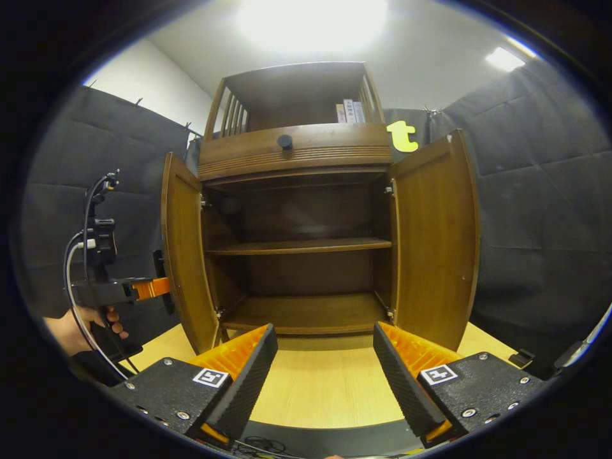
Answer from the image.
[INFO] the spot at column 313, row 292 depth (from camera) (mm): 917
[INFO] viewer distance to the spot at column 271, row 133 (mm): 514
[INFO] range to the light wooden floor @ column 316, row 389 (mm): 356
